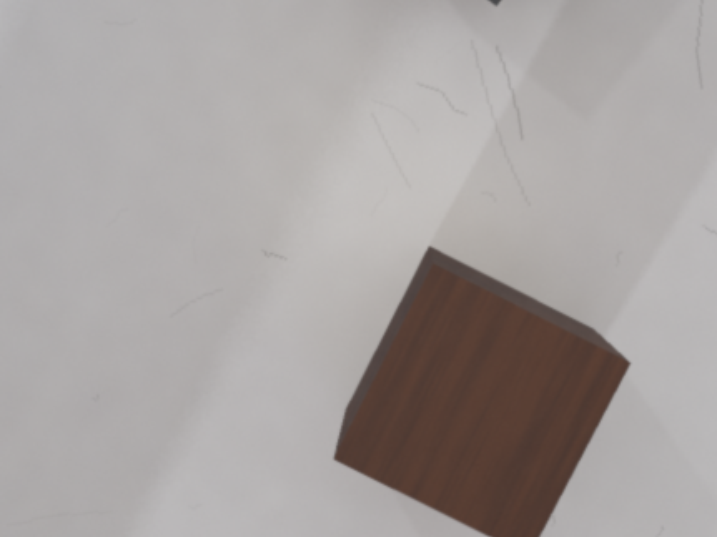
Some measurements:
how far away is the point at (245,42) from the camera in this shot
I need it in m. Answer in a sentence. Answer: Measured from the camera, the point at (245,42) is 0.30 meters away.
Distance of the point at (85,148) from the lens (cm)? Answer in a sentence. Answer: The range from the camera to the point at (85,148) is 31 centimeters.
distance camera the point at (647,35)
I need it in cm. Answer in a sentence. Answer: The depth of the point at (647,35) is 30 centimeters.
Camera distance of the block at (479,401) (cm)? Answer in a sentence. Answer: From the viewpoint of this photo, the block at (479,401) is 26 centimeters away.
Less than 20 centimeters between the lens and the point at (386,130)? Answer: no
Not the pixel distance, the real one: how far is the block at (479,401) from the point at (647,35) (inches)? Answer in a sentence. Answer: The block at (479,401) and the point at (647,35) sit about 4 inches from each other.
